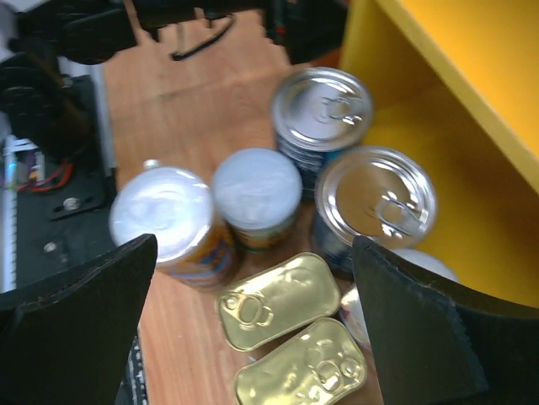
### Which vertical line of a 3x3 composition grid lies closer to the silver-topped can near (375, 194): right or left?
right

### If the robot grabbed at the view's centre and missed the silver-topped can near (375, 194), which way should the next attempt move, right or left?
right

